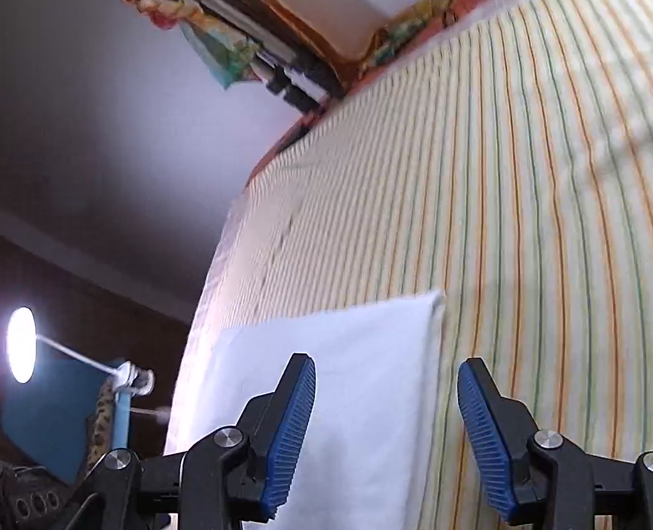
- What is the Euclidean distance between the surface at (583, 120) and the surface at (73, 335) (centimetres)?
- 173 centimetres.
- Can you tell how far the surface at (109, 394) is from the camera (centimetres)?
- 72 centimetres.
- What is the range offset of the cover @ (626, 249) behind the surface at (622, 440) (centimetres)? If something is missing from the image, reply 'skip'.
- 2 centimetres.
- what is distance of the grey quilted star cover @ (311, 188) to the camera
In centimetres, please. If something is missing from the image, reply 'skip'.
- skip
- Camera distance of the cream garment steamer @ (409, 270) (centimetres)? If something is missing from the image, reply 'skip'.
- skip
